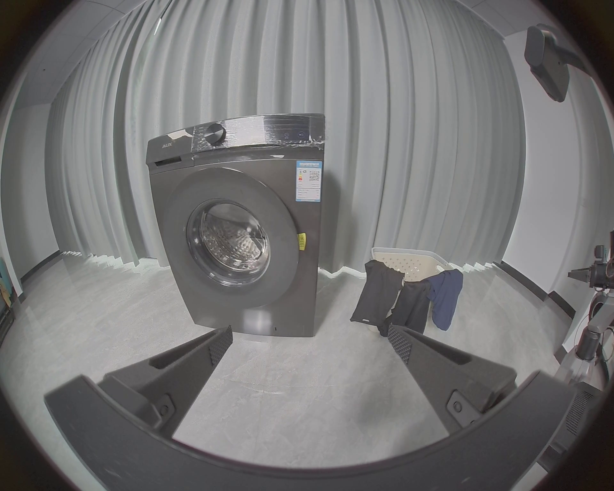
How far is the surface at x=388, y=112 from where the picture was taken (cm)? -> I'd say 73.7 cm.
what is distance between the surface at x=289, y=294 and the surface at x=412, y=195
In cm, please. -> I'd say 103.9 cm.
Estimate the distance from the camera to the surface at x=412, y=195. In cm, please. -> Somewhere near 100.2 cm.
For this image, is the camera closer to the surface at x=289, y=294 or not, when compared with the surface at x=363, y=212? Return a boolean. -> True
What's the camera's distance to the surface at x=191, y=293 (cm)? -> Depth: 60.4 cm.
How far do you reckon the surface at x=388, y=112 is from the surface at x=363, y=212 (cm)? -> Estimated: 63.6 cm.
